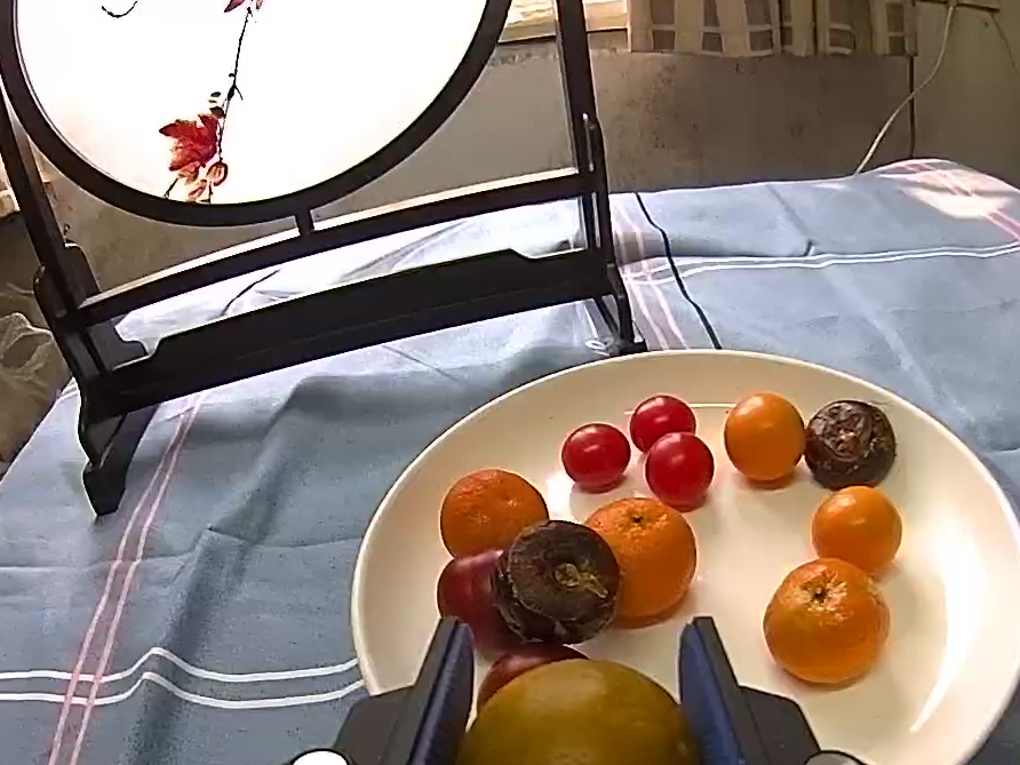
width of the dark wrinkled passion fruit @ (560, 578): 3.9 centimeters
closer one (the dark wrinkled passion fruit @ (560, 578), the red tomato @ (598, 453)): the dark wrinkled passion fruit
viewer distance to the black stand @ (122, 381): 40.2 centimeters
